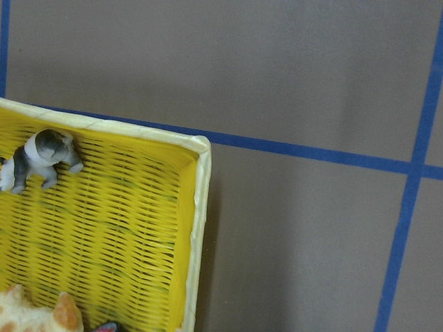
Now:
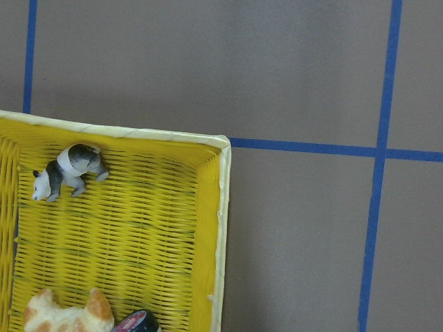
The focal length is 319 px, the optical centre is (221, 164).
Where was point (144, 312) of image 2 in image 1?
[114, 327]
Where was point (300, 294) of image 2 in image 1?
out of view
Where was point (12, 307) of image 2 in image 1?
out of view
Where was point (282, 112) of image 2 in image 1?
[294, 106]
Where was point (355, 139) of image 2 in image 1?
[387, 148]
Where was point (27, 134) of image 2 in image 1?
out of view
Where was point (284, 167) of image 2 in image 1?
[290, 176]
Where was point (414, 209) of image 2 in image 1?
out of view
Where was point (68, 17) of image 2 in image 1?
out of view
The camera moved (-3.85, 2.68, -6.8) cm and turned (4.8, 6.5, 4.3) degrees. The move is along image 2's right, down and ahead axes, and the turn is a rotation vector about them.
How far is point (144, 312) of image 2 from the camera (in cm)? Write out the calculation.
Same point in image 1: (114, 327)
Lens distortion: small
Without the rotation = (114, 327) rotated by (-4.8, -6.5, -4.3) degrees = (80, 381)
Parallax in y = 381 − 312 = 69 px
Pixels from centre = 381 − 164 = 217 px
Depth = (focal length × move down − pixels from centre × move ahead) ÷ parallax = (319 × 2.68 − 217 × (-6.8)) ÷ 69 = (854.92 − (-1475.6)) ÷ 69 = 2330.52 ÷ 69 = 33.8 cm
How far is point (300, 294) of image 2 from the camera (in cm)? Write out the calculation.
Same point in image 1: out of view, so can't triangulate
Estimated depth ≈ 34.7 cm
